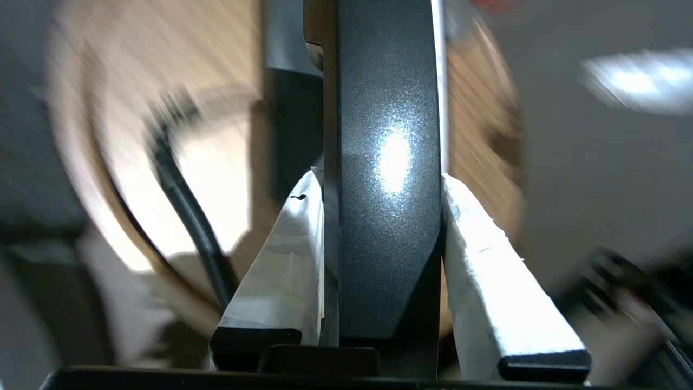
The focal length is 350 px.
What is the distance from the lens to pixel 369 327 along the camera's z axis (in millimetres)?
89

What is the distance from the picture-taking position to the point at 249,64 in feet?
0.921

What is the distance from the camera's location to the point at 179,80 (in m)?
0.268

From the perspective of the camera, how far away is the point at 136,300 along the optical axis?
25.8 cm

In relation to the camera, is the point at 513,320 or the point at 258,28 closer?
the point at 513,320

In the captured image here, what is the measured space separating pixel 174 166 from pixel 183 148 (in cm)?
1.6

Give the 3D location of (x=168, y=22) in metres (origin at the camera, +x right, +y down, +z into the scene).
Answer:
(-0.138, -0.136, 0.264)

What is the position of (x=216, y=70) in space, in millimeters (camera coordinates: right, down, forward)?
(-106, -103, 277)

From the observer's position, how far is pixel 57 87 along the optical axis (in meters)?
0.235

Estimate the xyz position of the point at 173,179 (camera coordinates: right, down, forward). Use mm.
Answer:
(-128, -16, 253)

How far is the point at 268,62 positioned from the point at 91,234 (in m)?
0.183

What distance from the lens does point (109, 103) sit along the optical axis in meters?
0.244

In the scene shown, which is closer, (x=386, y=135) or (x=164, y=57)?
(x=386, y=135)

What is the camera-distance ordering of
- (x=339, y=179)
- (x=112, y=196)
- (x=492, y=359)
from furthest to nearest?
(x=112, y=196), (x=339, y=179), (x=492, y=359)

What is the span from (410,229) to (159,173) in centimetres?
22.3

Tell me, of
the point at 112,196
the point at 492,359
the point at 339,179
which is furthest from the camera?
the point at 112,196

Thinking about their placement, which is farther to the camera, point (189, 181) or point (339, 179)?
point (189, 181)

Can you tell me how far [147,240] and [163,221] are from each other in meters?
0.016

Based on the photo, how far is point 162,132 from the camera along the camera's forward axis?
0.845 feet

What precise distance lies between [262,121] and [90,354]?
0.217 meters

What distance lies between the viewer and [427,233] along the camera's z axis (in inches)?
3.54

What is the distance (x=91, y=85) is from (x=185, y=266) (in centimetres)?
14.1

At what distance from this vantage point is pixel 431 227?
0.090 meters
